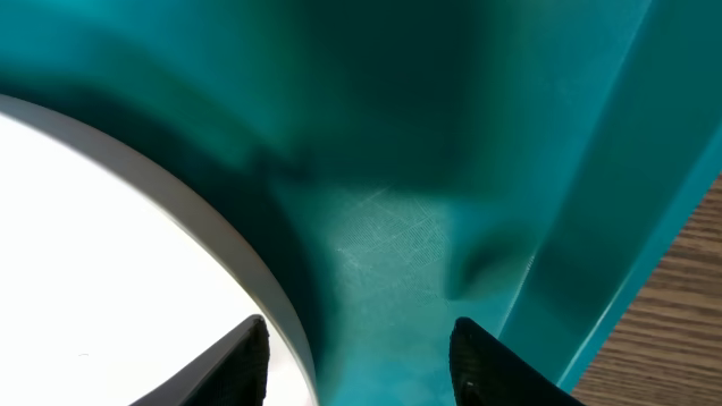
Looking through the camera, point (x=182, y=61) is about 8 centimeters away.
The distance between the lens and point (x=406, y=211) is 9 centimeters.
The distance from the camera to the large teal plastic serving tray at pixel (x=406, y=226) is 10 centimeters.
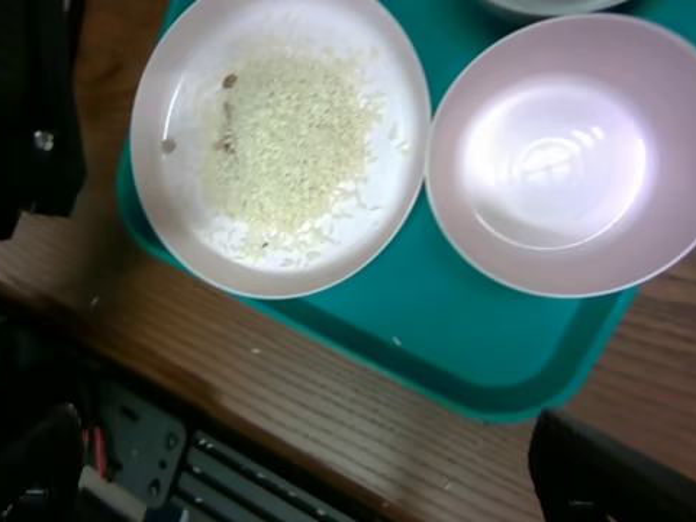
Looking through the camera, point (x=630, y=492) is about 7 centimeters away.
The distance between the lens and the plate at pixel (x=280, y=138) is 27 centimeters.
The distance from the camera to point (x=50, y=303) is 34 centimeters.
